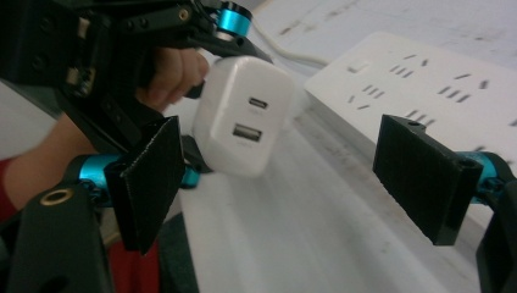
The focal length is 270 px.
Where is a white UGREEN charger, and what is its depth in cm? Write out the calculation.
Position in the image: (248, 90)
Opposite edges: (220, 172), (259, 58)
Size in pixels = √((259 - 220)² + (172 - 58)²) = 120 px
Real size ≈ 5.8 cm
Depth = focal length · real size / size in pixels = 270 · 5.8 / 120 = 13.1 cm
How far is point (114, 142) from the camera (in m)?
0.153
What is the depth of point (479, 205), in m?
0.101
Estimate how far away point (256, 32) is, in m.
0.444
